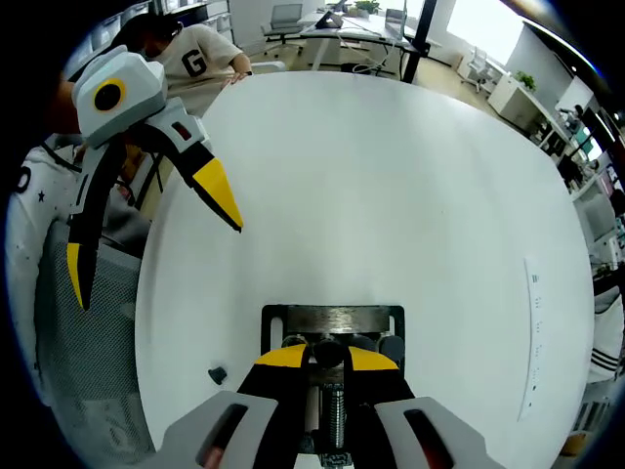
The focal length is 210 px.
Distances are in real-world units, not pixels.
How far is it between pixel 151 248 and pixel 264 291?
17.3cm

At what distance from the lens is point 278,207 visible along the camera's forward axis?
0.229 meters

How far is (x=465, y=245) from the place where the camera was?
0.224m

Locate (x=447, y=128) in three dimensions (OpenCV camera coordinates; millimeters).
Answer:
(254, -243, 311)

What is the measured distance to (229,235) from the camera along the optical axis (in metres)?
0.216

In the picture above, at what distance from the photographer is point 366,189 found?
0.243 meters

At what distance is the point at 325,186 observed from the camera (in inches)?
9.51

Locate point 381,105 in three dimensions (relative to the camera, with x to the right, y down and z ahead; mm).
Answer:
(114, -275, 317)

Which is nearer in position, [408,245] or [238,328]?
[238,328]

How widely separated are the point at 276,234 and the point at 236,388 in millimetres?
170

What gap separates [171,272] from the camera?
197 millimetres

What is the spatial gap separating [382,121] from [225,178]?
0.297 m

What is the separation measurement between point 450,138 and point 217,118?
440 millimetres

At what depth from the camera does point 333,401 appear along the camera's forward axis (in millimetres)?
134

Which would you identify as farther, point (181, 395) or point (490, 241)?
point (490, 241)

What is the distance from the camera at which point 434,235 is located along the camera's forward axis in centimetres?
22.6

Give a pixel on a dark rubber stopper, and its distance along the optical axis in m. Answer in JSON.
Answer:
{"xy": [326, 352], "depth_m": 0.117}

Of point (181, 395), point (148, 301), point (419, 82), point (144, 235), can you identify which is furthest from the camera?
point (419, 82)
